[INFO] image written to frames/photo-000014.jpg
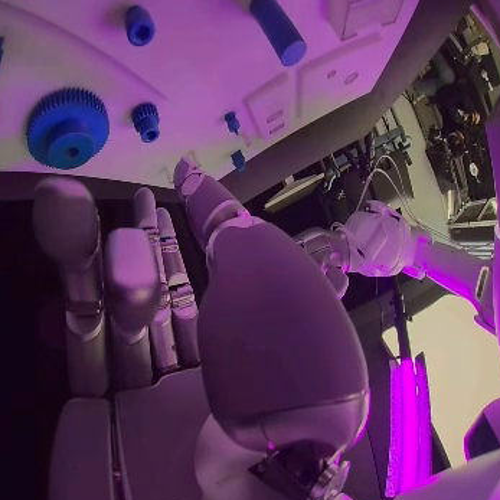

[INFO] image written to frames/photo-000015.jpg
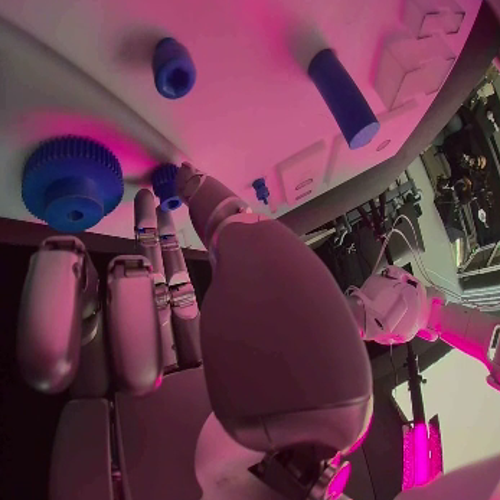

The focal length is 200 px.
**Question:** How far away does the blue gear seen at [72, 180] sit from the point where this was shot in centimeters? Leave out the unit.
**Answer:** 6.9

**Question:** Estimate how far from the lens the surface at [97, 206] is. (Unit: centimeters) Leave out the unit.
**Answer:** 8.6

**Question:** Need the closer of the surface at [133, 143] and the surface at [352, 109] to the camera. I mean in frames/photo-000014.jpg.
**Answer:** surface at [133, 143]

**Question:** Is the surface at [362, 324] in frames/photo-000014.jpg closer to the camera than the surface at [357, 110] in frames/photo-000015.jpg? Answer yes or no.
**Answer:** no

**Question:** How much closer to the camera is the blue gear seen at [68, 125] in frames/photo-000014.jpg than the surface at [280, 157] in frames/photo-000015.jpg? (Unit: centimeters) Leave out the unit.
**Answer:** 9.7

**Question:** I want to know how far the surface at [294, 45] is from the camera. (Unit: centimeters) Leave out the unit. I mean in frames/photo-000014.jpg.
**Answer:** 8.4

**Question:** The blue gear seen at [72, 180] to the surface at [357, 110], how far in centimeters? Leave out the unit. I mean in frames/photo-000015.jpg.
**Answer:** 14.0

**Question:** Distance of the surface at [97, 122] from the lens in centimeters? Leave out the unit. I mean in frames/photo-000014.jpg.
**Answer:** 9.7

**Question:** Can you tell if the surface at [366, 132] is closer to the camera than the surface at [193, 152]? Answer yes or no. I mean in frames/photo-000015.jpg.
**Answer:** yes

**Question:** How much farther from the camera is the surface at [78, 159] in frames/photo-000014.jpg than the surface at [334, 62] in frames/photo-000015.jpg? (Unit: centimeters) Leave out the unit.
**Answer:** 2.3

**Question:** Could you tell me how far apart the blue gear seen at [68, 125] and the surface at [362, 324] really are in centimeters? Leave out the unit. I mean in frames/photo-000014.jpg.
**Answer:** 305.0

